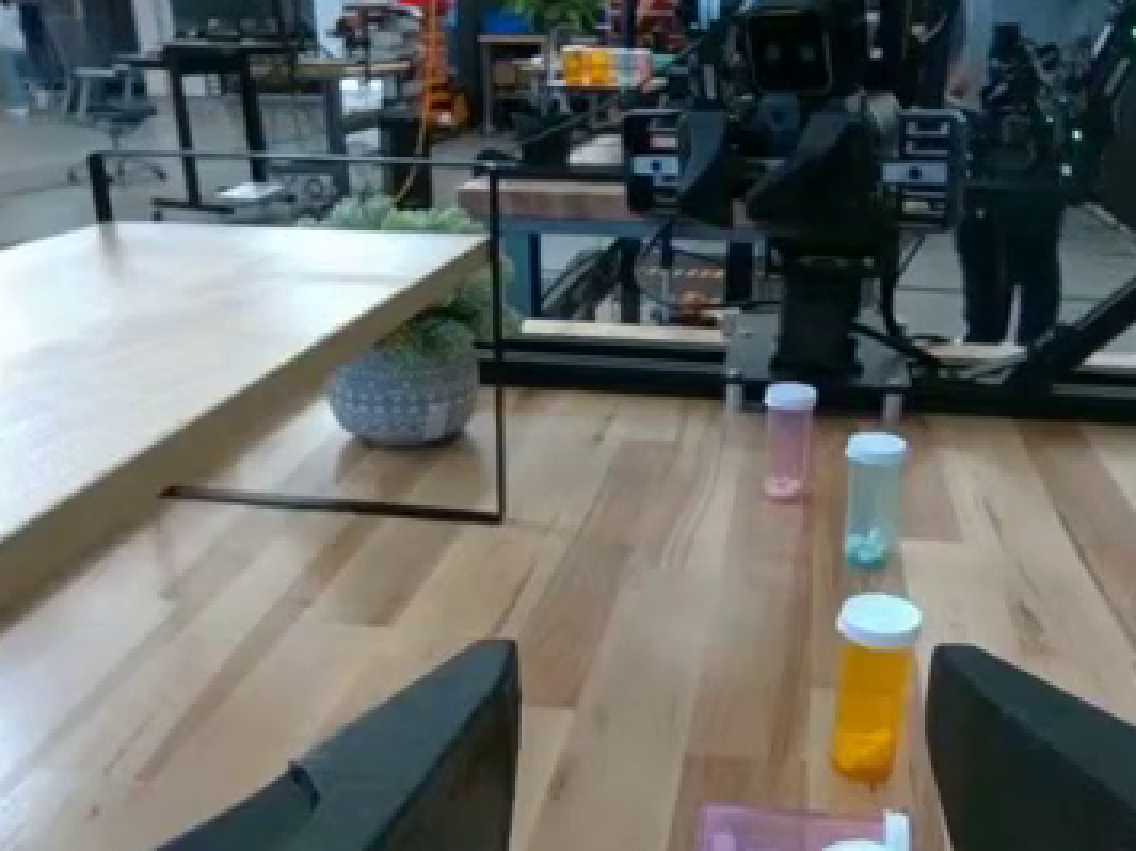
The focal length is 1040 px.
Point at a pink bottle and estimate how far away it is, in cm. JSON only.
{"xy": [788, 398], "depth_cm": 55.5}
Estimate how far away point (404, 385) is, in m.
0.62
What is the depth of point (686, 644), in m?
0.44
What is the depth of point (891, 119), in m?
0.55
